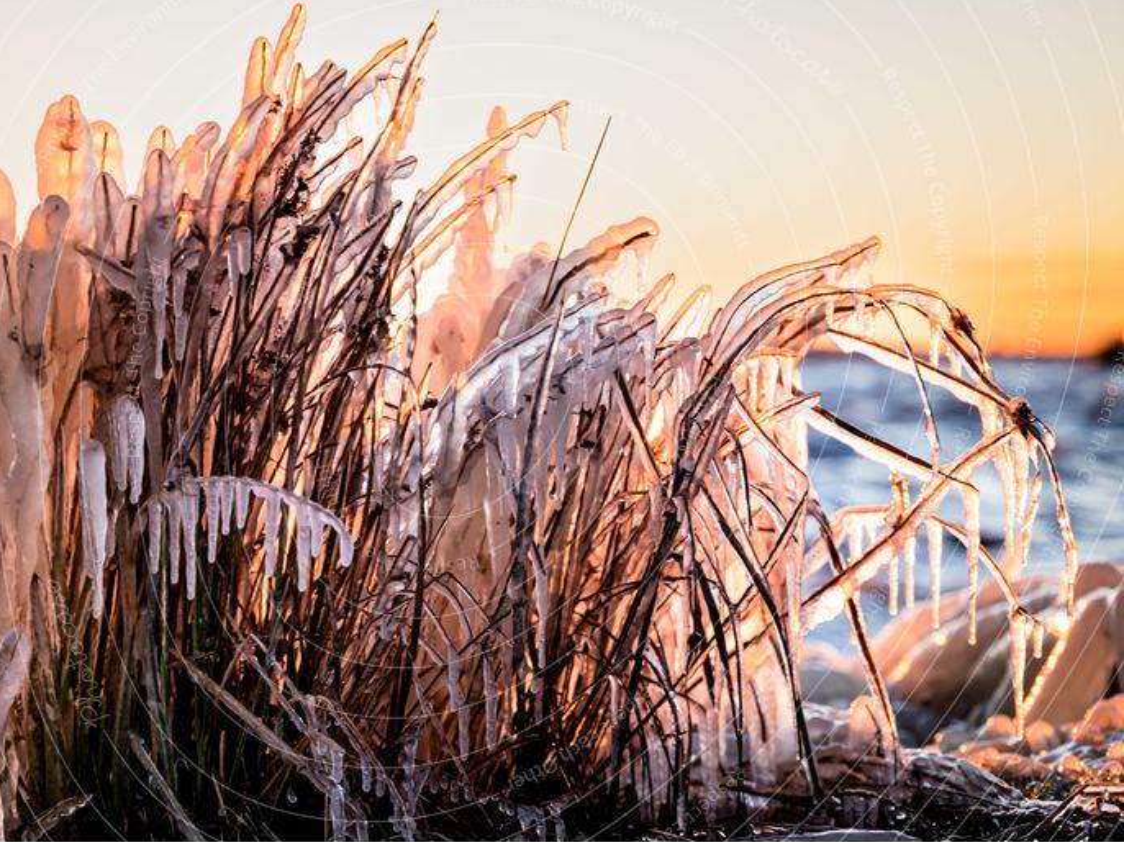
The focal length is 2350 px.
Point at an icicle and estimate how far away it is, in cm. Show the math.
Position in the image: (94, 518)
Opposite edges: (90, 439), (97, 618)
Apparent size = sqrt((97 - 90)**2 + (618 - 439)**2) = 179 px
True size ~ 11.0 cm
Depth = focal length * true size / apparent size = 2350 * 11.0 / 179 = 144.4 cm
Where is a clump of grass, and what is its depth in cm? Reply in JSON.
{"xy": [405, 493], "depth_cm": 151.6}
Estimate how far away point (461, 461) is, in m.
1.522
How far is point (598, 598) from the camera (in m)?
1.544
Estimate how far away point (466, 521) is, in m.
1.541
